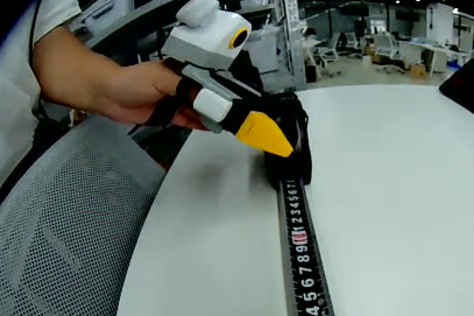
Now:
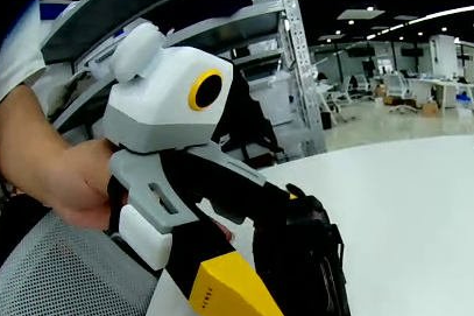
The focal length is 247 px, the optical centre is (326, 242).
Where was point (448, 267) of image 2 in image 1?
[384, 152]
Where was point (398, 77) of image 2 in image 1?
[389, 38]
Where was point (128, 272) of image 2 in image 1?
[143, 167]
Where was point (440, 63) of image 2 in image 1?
[435, 30]
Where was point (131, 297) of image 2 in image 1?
[143, 185]
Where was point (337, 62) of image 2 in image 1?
[328, 19]
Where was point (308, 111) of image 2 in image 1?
[293, 61]
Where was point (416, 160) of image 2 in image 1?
[378, 97]
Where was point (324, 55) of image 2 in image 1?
[315, 11]
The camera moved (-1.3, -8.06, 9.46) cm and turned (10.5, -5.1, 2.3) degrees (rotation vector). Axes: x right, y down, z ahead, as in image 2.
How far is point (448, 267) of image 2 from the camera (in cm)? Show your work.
Same point in image 1: (384, 152)
Lens distortion: too large to triangulate
Depth by eye ~ 19.0 cm
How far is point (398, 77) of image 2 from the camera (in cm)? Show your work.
Same point in image 1: (389, 38)
Lens distortion: too large to triangulate
Depth by eye ~ 334.3 cm
